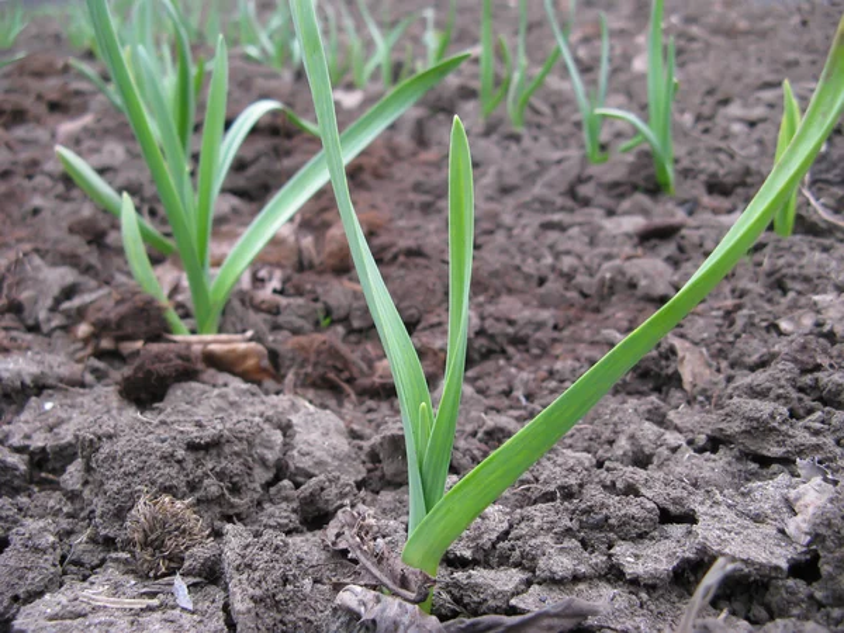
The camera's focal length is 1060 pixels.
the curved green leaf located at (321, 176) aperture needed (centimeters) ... 1.1
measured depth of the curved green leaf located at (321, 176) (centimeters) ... 43.6
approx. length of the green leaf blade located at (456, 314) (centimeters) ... 10.7
